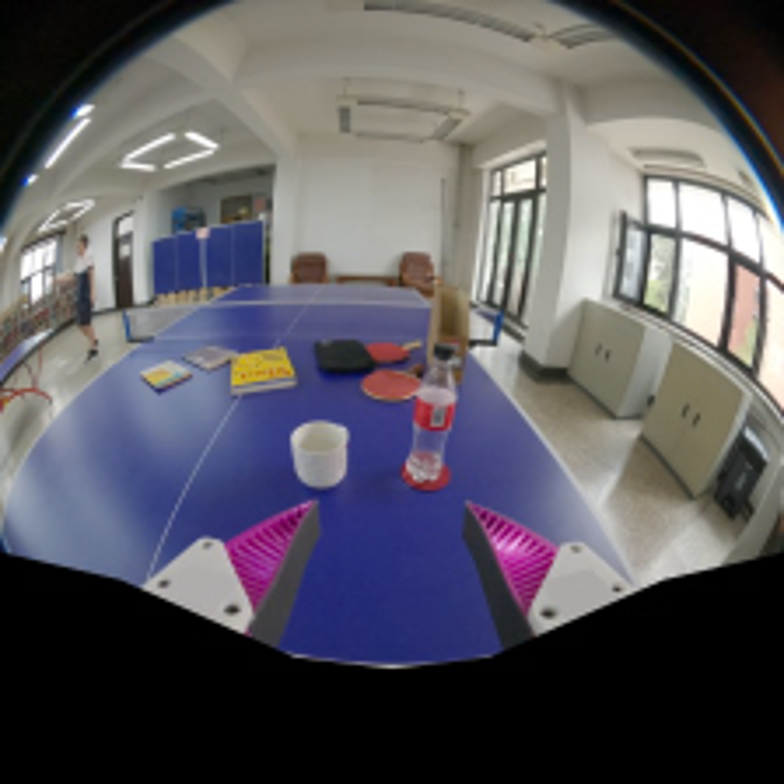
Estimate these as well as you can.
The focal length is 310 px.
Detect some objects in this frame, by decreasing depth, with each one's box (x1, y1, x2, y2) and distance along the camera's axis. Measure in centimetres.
1. brown armchair: [399, 252, 441, 298], 591.2 cm
2. brown armchair: [287, 252, 329, 284], 549.5 cm
3. blue folding screen: [154, 220, 266, 294], 524.7 cm
4. beige metal cabinet: [570, 301, 668, 416], 224.6 cm
5. red table tennis paddle: [368, 340, 420, 364], 106.8 cm
6. small booklet: [186, 346, 238, 371], 93.9 cm
7. small booklet: [231, 346, 298, 396], 86.8 cm
8. red table tennis paddle: [360, 364, 424, 402], 84.2 cm
9. small booklet: [140, 360, 192, 392], 79.4 cm
10. white cup: [290, 420, 350, 490], 54.2 cm
11. clear plastic bottle: [406, 343, 458, 483], 45.4 cm

